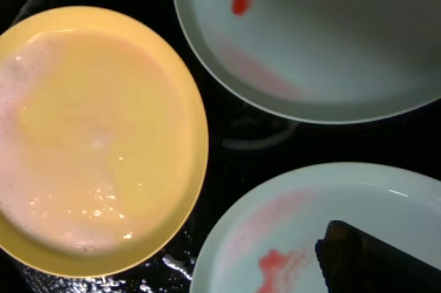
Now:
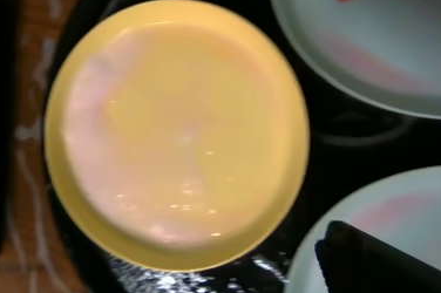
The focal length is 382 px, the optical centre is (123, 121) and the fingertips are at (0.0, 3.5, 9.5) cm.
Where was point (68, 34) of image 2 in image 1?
out of view
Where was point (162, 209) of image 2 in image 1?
[74, 215]
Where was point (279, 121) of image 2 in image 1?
[184, 126]
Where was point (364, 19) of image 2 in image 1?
[257, 32]
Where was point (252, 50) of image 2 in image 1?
[158, 59]
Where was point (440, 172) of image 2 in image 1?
[322, 170]
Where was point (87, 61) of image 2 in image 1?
out of view
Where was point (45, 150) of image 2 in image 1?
out of view
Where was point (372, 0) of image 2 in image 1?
[263, 16]
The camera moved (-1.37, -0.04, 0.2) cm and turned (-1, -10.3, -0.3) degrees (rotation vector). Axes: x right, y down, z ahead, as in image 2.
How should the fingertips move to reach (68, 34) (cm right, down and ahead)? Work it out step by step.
Same point in image 1: out of view, so can't triangulate
Estimated depth ≈ 30.1 cm
Right of the camera = (x − centre x) × depth / focal length = (68 − 123) × 30.1 / 382 = -4.3 cm
Down from the camera = (y − centre y) × depth / focal length = (34 − 121) × 30.1 / 382 = -6.9 cm
Offset = (right, down, depth) − fingertips = (-4.3, -6.9, 30.1) − (0.0, 3.5, 9.5) = (-4.3, -10.4, 20.6) cm
Between the fingers? no
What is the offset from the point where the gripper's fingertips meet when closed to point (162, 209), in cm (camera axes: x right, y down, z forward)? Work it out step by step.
Same point in image 1: (74, 215)
Lens distortion: small
Without the rotation = (74, 215) rotated by (1, 10.3, 0.3) degrees = (143, 207)
Disparity in x = 143 − 162 = -19 px
Pixels from centre = 143 − 123 = 20 px
Depth = (focal length × move right − pixels from centre × move ahead) / disparity = (382 × (-1.37) − 20 × 0.2) / (-19) = (-523.34 − 4) / (-19) = -527.34 / (-19) = 27.8 cm
Right of the camera = (x − centre x) × depth / focal length = (162 − 123) × 27.8 / 382 = 2.8 cm
Down from the camera = (y − centre y) × depth / focal length = (209 − 121) × 27.8 / 382 = 6.4 cm
Offset = (right, down, depth) − fingertips = (2.8, 6.4, 27.8) − (0.0, 3.5, 9.5) = (2.8, 2.9, 18.3) cm
Between the fingers? no
